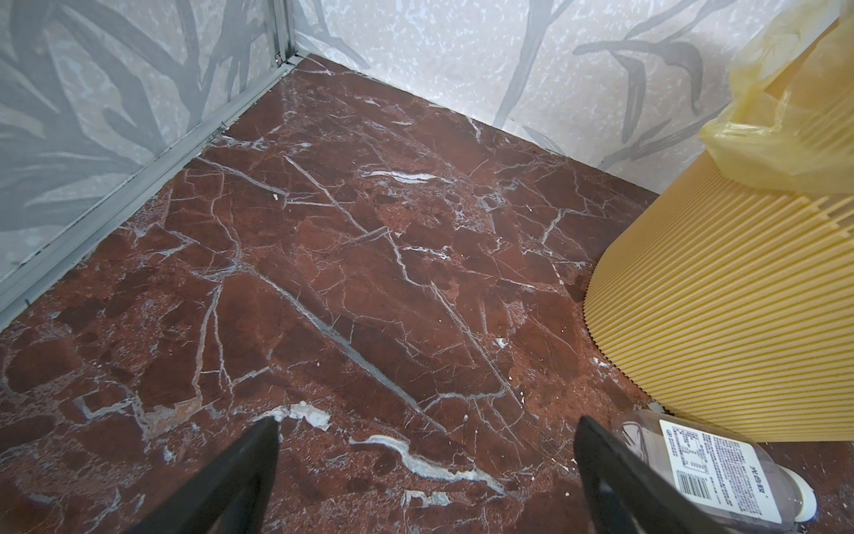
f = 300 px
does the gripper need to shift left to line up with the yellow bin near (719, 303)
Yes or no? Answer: No.
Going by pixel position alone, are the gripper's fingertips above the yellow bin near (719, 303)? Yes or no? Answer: No.
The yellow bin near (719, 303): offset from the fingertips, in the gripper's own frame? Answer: Right by 21.8 centimetres, down by 3.4 centimetres, forward by 12.1 centimetres.
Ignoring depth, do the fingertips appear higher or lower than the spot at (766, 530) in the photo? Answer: Higher.
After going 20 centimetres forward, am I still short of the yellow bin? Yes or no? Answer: No.
